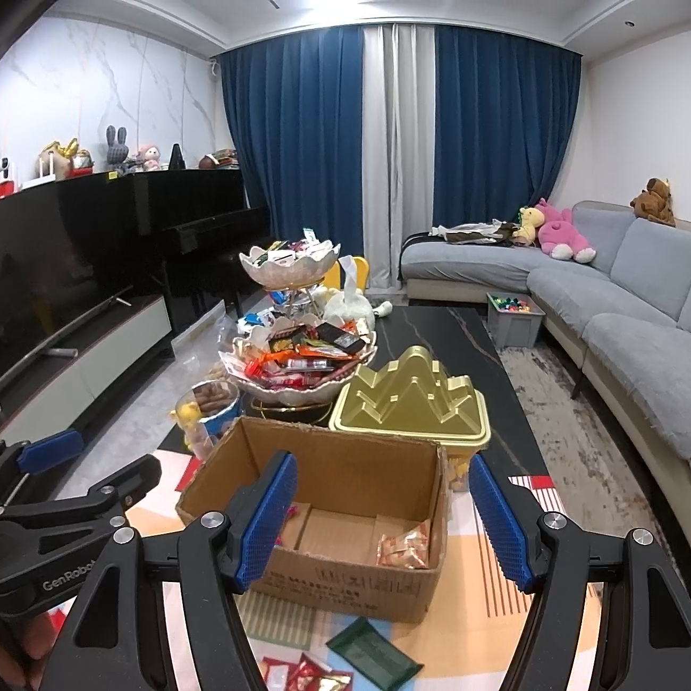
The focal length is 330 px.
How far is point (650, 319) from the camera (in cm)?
106.1
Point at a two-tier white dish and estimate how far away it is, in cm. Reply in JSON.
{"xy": [251, 372], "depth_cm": 51.7}
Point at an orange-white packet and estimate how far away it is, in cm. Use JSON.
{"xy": [404, 543], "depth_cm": 31.3}
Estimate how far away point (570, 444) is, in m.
1.03
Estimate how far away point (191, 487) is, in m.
0.26
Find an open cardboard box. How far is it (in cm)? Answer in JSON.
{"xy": [325, 452], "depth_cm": 34.9}
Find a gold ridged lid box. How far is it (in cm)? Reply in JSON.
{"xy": [410, 399], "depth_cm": 39.1}
